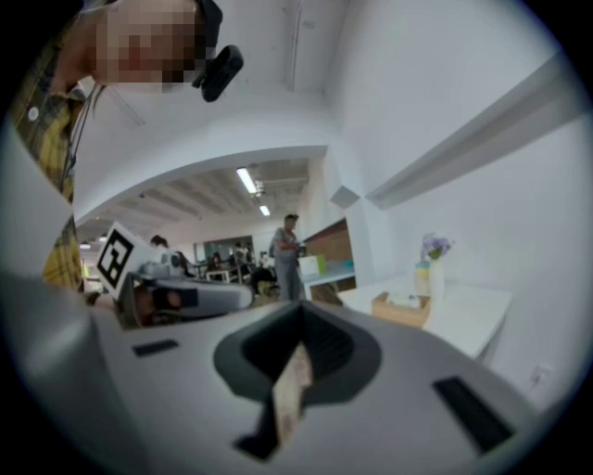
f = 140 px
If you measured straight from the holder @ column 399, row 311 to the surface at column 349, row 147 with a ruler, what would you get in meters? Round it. About 1.4 metres
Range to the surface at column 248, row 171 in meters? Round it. About 2.9 metres
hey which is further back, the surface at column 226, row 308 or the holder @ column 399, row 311 The holder @ column 399, row 311
